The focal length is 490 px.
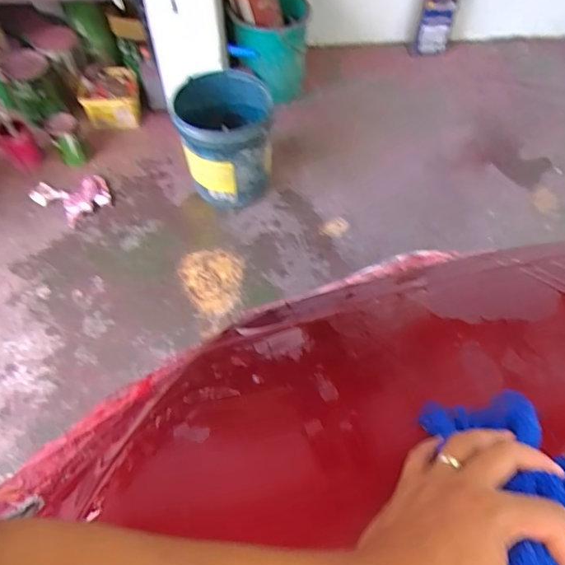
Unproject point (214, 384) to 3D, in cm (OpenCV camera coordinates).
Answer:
(-9.5, 14.6, 69.2)

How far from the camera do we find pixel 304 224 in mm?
1821

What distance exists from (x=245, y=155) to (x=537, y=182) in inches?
46.98

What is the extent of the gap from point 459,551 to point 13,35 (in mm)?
2757

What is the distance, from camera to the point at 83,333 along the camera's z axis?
1.547m

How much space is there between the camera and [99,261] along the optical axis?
1.764m

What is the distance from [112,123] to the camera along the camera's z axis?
228.1 centimetres

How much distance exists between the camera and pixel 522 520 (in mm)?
253

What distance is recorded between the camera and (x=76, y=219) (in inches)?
73.89

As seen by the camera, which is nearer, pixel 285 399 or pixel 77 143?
pixel 285 399

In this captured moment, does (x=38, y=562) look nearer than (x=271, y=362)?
Yes

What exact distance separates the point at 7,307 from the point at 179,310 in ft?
1.869

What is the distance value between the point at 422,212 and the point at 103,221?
3.753ft

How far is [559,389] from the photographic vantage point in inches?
15.73

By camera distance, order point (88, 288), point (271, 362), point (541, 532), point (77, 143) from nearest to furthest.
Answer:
point (541, 532) → point (271, 362) → point (88, 288) → point (77, 143)

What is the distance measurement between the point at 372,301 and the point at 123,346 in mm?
1105

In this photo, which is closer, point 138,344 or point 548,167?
point 138,344

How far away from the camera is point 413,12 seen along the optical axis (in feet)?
8.263

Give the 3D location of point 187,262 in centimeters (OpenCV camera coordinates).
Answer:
(-31.0, -5.6, 168.3)

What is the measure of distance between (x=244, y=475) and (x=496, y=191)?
156.4 centimetres

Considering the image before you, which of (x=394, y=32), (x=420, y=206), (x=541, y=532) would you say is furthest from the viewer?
(x=394, y=32)

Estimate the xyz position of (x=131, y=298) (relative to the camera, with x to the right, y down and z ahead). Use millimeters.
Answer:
(-482, 62, 1634)

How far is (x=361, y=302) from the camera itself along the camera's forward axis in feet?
1.883
